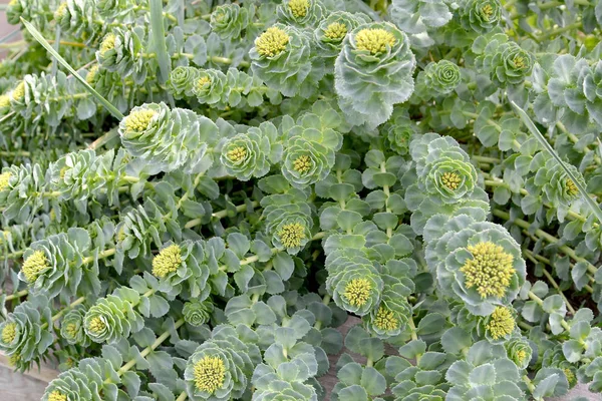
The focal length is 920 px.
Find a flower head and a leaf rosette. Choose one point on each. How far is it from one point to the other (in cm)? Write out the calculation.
Flower head: pixel (489, 269), depth ~ 52.7 cm
Leaf rosette: pixel (373, 73), depth ~ 57.1 cm
Gap across the image ~ 13.4 cm
Depth gap = 57.1 - 52.7 = 4.4 cm
Straight-line distance = sqrt(gap across the image**2 + depth gap**2) = sqrt(13.4**2 + 4.4**2) = 14.1 cm
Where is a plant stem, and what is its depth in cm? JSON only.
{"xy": [546, 238], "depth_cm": 69.7}
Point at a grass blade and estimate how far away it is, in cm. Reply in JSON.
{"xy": [71, 69], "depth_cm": 63.2}
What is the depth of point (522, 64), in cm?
65.1
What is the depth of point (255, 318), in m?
0.622
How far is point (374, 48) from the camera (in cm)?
56.5
